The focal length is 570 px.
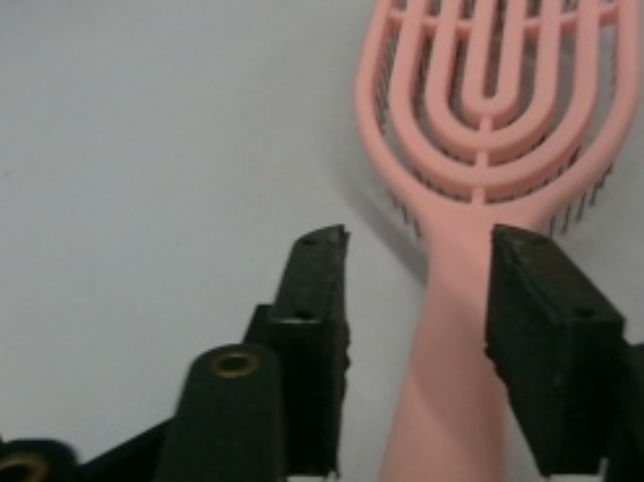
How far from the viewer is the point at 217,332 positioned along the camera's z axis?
0.16 meters

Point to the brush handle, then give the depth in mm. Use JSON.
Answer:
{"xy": [457, 366], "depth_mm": 92}

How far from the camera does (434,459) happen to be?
84 mm

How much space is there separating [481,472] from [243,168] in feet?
0.43

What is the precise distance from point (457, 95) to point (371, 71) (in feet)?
0.08

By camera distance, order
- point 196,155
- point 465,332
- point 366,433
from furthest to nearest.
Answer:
point 196,155, point 366,433, point 465,332

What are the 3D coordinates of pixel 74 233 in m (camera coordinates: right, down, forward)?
(-0.080, -0.003, 0.191)

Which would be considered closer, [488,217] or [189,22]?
[488,217]

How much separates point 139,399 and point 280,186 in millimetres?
75

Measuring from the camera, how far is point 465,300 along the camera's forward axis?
10.2cm

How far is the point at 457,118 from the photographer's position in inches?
6.11

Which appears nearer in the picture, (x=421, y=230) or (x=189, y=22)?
(x=421, y=230)

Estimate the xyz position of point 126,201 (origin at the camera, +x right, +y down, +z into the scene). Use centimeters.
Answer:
(-6.4, -1.3, 19.3)

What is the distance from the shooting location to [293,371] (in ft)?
0.24

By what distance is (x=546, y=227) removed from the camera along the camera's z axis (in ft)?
0.41

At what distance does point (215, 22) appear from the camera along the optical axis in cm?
22.7

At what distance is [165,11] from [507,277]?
204mm

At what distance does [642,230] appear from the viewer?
0.15 meters
